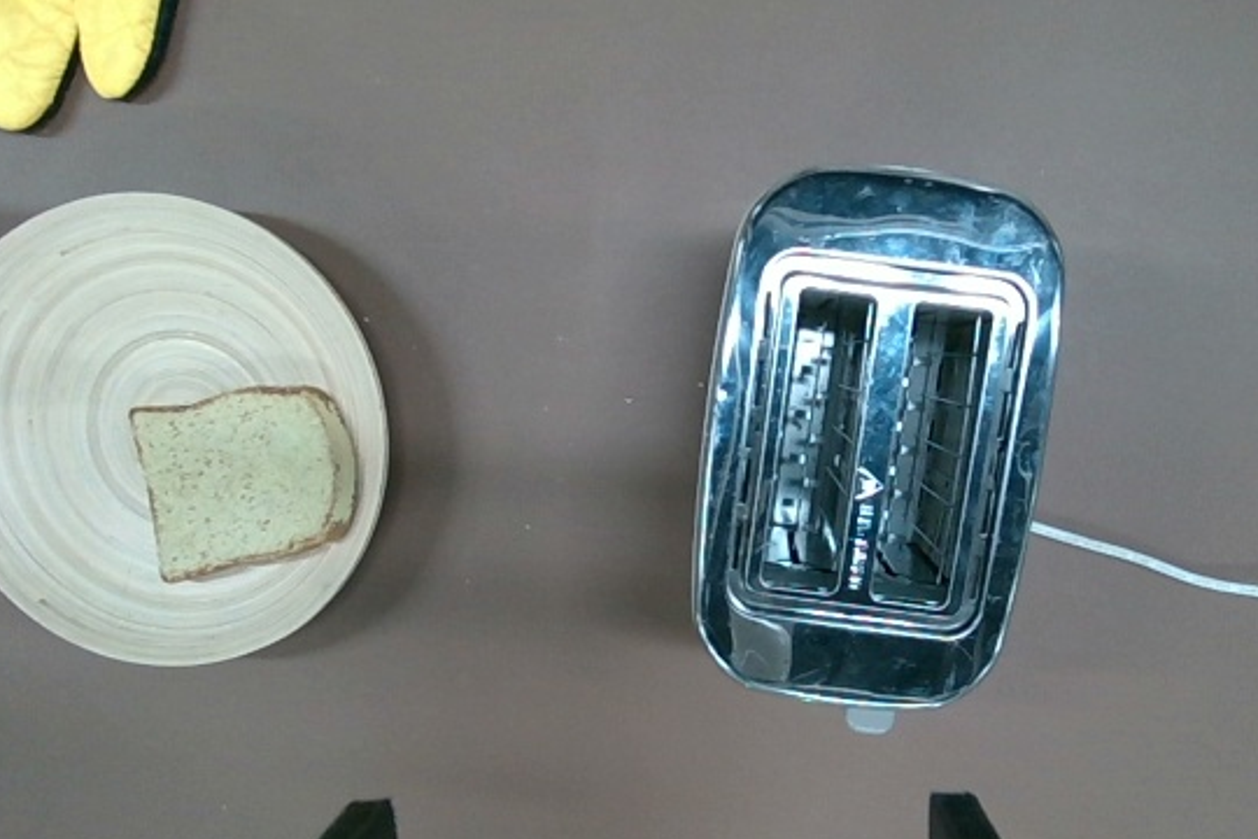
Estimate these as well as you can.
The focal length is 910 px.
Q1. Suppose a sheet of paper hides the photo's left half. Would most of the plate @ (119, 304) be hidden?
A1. Yes.

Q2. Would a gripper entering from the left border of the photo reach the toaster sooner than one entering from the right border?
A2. No.

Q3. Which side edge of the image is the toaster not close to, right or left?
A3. Left.

